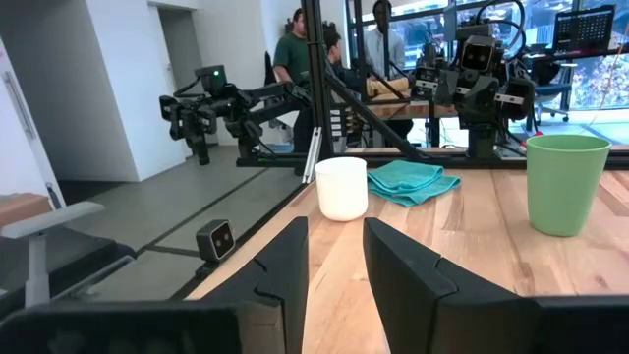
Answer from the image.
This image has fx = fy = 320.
Left or right: which direction should I push the green tumbler to close its gap with the photo's centre line? -> left
Where would you grab the green tumbler, its right or left side, to pull it out toward the nearest side edge of the image? -> right
